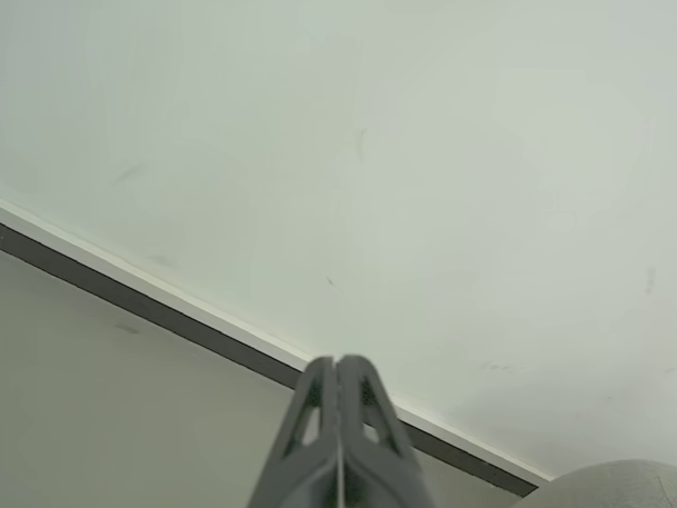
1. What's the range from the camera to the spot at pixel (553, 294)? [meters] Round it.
Around 0.74 meters.
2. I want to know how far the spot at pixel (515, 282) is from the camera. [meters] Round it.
Around 0.73 meters.
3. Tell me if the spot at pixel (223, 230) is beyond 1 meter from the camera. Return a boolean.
False
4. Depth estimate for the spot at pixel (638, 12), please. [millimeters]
Around 572 millimeters.
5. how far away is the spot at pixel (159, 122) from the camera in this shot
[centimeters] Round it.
Around 63 centimeters.
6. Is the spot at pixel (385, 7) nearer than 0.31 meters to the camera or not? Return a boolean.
False
